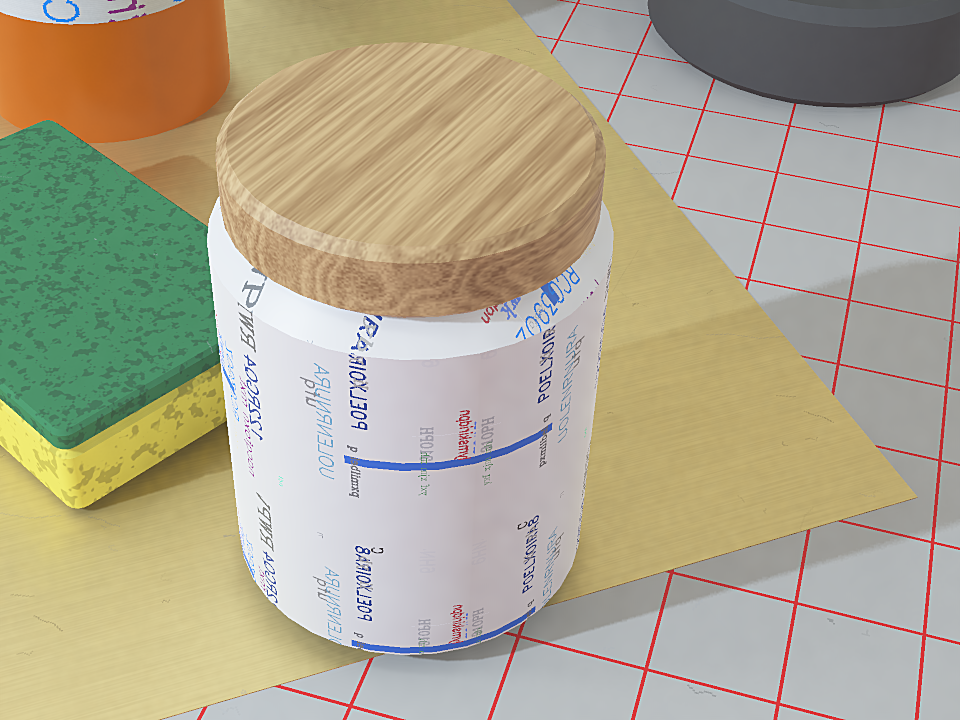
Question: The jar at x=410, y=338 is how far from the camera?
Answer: 246 mm

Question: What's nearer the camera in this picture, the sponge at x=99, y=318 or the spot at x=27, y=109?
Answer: The sponge at x=99, y=318

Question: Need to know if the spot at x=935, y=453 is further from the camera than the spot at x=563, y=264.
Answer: Yes

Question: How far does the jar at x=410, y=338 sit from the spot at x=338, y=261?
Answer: 19 mm

